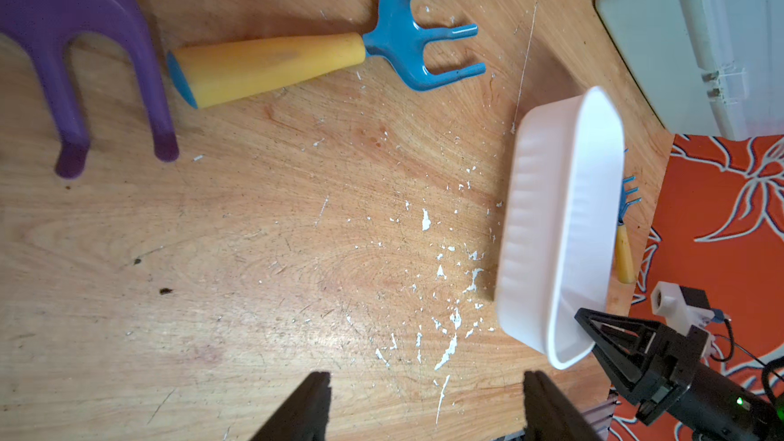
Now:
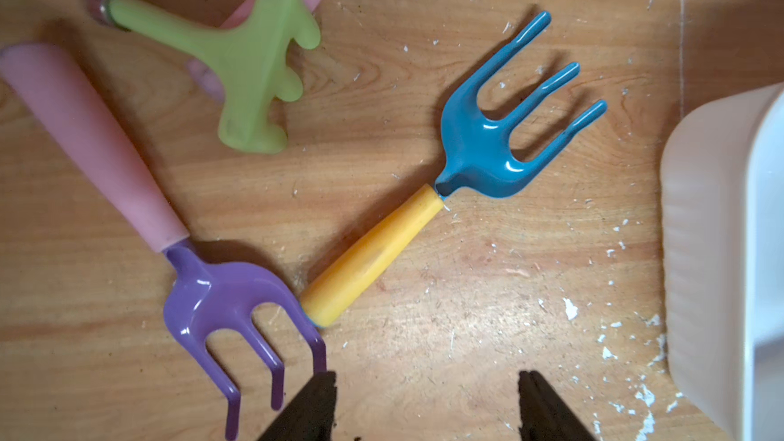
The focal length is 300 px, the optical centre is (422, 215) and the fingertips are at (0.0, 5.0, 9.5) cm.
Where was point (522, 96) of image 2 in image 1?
[439, 26]
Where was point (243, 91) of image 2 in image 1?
out of view
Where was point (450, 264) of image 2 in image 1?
[345, 129]
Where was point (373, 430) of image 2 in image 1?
[193, 284]
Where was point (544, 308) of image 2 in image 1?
[408, 211]
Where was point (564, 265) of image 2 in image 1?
[430, 180]
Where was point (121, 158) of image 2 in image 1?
out of view
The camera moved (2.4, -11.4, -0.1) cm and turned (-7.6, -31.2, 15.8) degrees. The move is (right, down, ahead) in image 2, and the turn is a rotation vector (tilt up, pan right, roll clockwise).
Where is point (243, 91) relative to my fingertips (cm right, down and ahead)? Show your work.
Same point in image 1: out of view, so can't triangulate
Depth ≈ 13.8 cm
Right of the camera ≈ -8.3 cm
Down from the camera ≈ -5.3 cm
Offset = (right, down, depth) - fingertips = (-8.3, -5.3, 13.8) - (0.0, 5.0, 9.5) = (-8.3, -10.3, 4.3) cm
Between the fingers? no
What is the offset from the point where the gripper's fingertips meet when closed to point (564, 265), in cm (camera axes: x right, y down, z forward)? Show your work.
Same point in image 1: (430, 180)
Lens distortion: small
Corrected for the turn = (430, 180) rotated by (7.6, 31.2, -15.8) degrees = (596, 101)
Shift in y = 101 - 265 = -164 px
Pixels from centre = 101 - 215 = -114 px
Depth = (focal length * move down - pixels from centre * move ahead) / shift = (300 * (-11.4) - (-114) * (-0.1)) / (-164) = (-3420 - 11.4) / (-164) = -3431.4 / (-164) = 20.9 cm
Right of the camera ≈ 9.8 cm
Down from the camera ≈ 3.3 cm
Offset = (right, down, depth) - fingertips = (9.8, 3.3, 20.9) - (0.0, 5.0, 9.5) = (9.8, -1.7, 11.4) cm
Between the fingers? no
